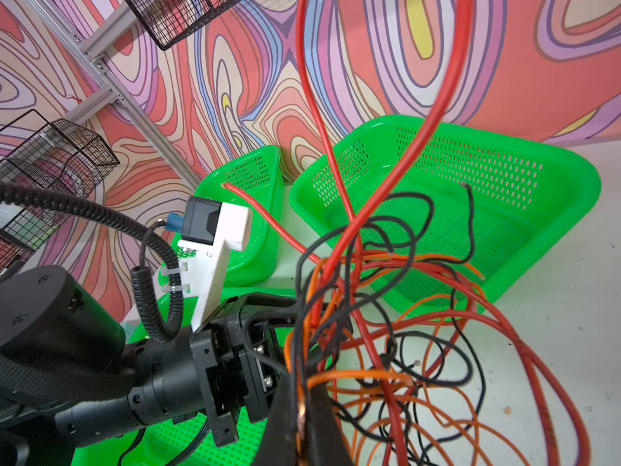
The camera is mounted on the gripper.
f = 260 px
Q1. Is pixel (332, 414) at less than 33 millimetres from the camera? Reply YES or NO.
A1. NO.

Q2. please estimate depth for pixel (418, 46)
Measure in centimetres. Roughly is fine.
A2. 43 centimetres.

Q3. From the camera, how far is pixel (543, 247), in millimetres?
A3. 265 millimetres.

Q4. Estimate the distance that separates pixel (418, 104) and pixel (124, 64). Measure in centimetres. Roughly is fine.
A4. 72 centimetres.

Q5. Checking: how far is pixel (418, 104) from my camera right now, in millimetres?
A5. 498 millimetres.

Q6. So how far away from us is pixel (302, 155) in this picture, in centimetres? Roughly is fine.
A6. 68 centimetres.

